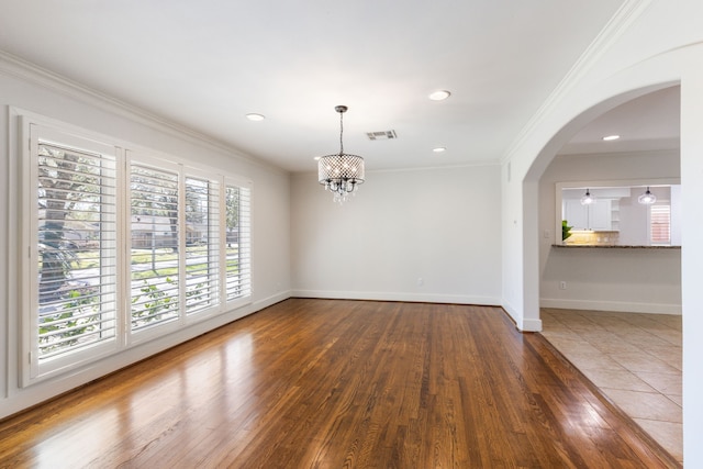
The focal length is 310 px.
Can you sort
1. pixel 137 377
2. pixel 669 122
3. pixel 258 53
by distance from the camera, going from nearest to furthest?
pixel 258 53
pixel 137 377
pixel 669 122

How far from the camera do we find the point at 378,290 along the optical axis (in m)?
6.25

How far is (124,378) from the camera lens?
292 cm

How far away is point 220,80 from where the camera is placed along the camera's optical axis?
2.66 metres

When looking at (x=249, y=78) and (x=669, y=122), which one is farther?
(x=669, y=122)

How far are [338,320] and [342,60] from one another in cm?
365

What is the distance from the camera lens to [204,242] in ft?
13.7

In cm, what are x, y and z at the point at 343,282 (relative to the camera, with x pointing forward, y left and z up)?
(645, 17, -100)

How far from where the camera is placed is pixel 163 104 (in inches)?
124

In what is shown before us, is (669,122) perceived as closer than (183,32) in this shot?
No

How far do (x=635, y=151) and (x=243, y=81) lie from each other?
5.95 metres

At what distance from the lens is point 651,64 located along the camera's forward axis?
1677 millimetres

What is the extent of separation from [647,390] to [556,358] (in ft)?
2.52

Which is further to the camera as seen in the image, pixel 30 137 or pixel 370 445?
pixel 30 137

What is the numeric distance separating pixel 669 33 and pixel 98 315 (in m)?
4.48

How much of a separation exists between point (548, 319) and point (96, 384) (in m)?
5.66

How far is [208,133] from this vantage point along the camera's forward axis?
13.2 feet

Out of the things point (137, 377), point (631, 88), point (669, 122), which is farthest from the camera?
point (669, 122)

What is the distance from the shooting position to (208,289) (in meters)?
4.23

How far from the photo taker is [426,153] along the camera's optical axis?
504 cm

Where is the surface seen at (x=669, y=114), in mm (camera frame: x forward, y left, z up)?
(3428, -3517, 1324)

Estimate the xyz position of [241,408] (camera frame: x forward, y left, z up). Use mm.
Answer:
(2381, 848, -1333)

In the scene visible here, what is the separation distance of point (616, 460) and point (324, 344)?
8.92 feet
